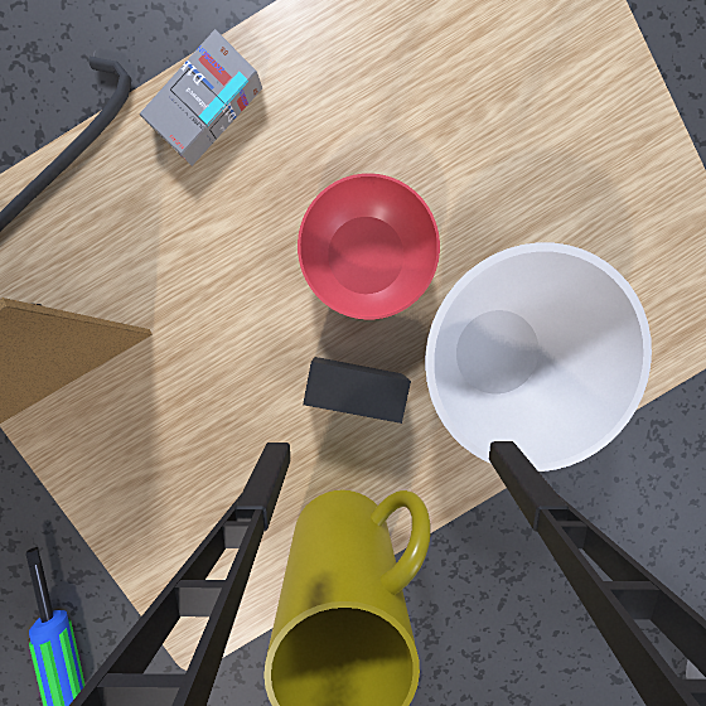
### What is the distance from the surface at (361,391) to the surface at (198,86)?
About 21.2 centimeters

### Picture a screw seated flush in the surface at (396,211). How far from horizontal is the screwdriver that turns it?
About 45°

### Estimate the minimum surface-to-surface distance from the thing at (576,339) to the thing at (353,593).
About 4.0 centimeters

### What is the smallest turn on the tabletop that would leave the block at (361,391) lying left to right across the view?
About 11°

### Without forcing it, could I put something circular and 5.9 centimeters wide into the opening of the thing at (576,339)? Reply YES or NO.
YES

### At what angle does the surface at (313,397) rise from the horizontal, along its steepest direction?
About 0°

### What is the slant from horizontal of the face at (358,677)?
About 90°

